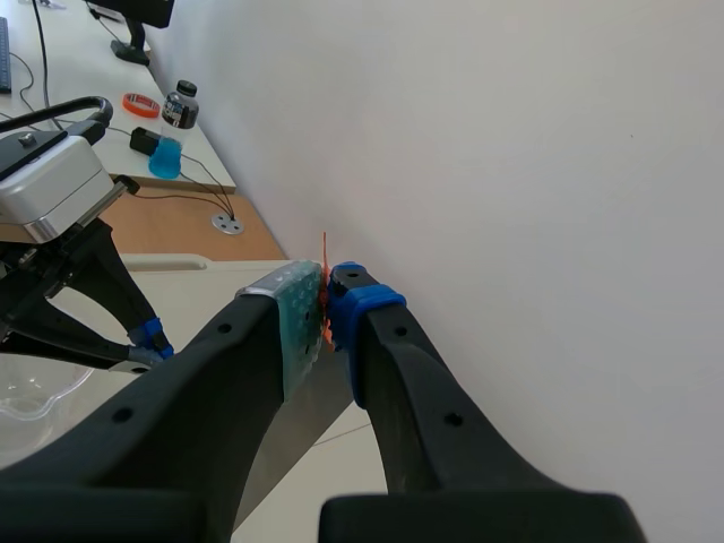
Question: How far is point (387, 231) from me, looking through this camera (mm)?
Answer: Roughly 820 millimetres.

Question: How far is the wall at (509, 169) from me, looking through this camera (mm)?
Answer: Roughly 646 millimetres.

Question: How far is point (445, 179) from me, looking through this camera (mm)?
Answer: Roughly 726 millimetres.

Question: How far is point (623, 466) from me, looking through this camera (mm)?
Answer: Roughly 554 millimetres.

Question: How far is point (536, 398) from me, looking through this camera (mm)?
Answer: Roughly 632 millimetres.

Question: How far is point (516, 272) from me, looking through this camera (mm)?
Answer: Roughly 646 millimetres.

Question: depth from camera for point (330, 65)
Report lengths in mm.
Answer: Roughly 903 millimetres from the viewpoint.

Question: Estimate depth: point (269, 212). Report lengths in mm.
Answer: Its depth is about 1084 millimetres.

